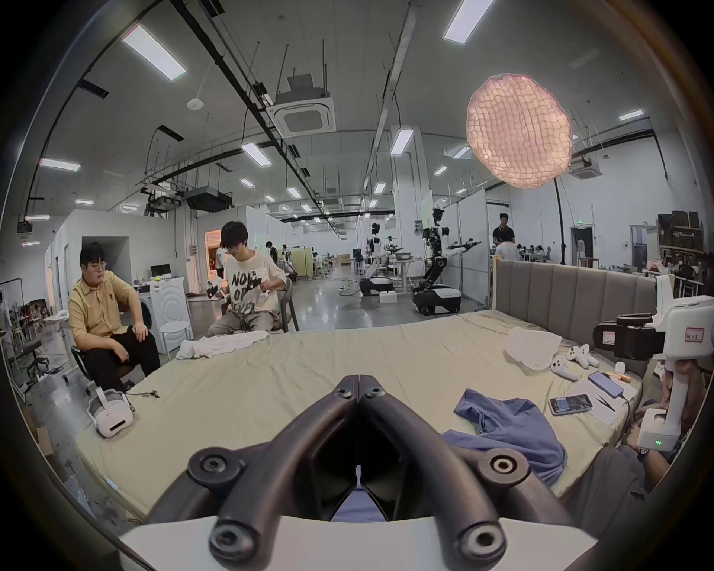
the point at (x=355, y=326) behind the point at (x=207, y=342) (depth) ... 178 centimetres
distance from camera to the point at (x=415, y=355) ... 84 centimetres
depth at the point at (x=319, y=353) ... 92 centimetres
